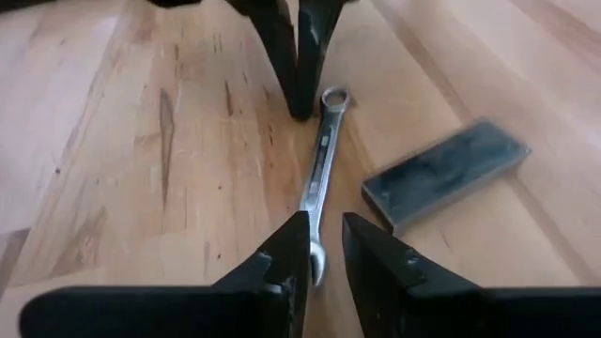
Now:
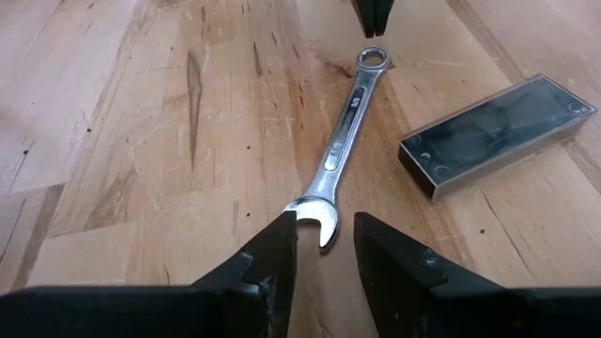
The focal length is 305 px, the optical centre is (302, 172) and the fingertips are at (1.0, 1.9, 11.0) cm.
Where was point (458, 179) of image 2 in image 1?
[415, 217]
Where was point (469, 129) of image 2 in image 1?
[423, 169]
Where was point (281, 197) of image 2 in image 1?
[251, 238]
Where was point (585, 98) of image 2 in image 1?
[524, 138]
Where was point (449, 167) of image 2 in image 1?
[406, 206]
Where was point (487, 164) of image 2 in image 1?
[441, 202]
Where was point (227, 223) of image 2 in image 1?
[198, 267]
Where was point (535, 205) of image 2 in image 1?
[484, 238]
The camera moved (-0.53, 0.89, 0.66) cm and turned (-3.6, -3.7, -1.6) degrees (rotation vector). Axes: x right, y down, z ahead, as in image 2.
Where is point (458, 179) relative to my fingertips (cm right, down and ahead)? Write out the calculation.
Match in image 1: (415, 217)
Lens distortion: small
Without the rotation = (415, 217) rotated by (3.6, 3.7, 1.6) degrees = (436, 202)
Parallax in y = 202 − 179 = 23 px
Pixels from centre = 202 − 172 = 30 px
Depth = (focal length × move down − pixels from centre × move ahead) ÷ parallax = (305 × 0.89 − 30 × 0.66) ÷ 23 = (271.45 − 19.8) ÷ 23 = 251.65 ÷ 23 = 10.9 cm
Right of the camera = (x − centre x) × depth ÷ focal length = (458 − 302) × 10.9 ÷ 305 = 5.6 cm
Down from the camera = (y − centre y) × depth ÷ focal length = (179 − 172) × 10.9 ÷ 305 = 0.3 cm
From the fingertips = (right, down, depth) − fingertips = (5.6, 0.3, 10.9) − (1.0, 1.9, 11.0) = (4.6, -1.6, -0.1) cm
Between the fingers? maybe
